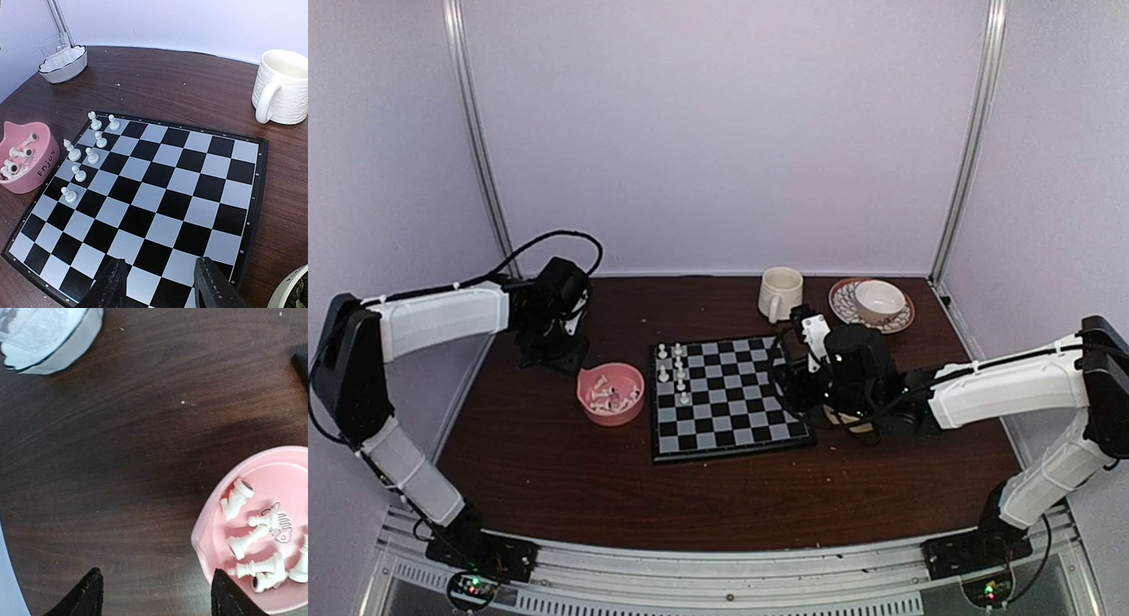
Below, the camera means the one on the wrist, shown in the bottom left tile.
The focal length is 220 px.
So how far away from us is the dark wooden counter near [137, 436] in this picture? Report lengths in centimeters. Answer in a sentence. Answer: The dark wooden counter near [137, 436] has a depth from the camera of 19.5 centimeters.
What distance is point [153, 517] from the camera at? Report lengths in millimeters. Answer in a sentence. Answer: Measured from the camera, point [153, 517] is 188 millimeters away.
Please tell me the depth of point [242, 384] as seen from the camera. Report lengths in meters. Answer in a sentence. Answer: The depth of point [242, 384] is 0.171 meters.
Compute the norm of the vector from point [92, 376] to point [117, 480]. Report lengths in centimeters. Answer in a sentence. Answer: The real-world distance between point [92, 376] and point [117, 480] is approximately 11.3 centimeters.
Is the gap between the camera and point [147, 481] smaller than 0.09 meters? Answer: no
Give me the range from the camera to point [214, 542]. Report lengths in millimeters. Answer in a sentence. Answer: From where the picture was taken, point [214, 542] is about 159 millimeters away.
